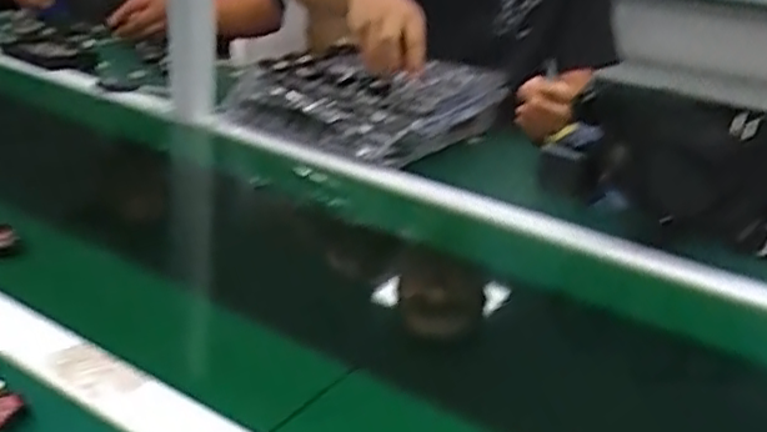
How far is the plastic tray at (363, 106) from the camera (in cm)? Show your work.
Edge pixels: (233, 73), (495, 119)
Physical size ≈ 35.5 cm
Size in pixels = √((495 − 233)² + (119 − 73)²) = 266 px
Focal length ≈ 750 px
Distance from the camera = focal length × physical size / size in pixels = 750 × 35.5 / 266 = 100.1 cm
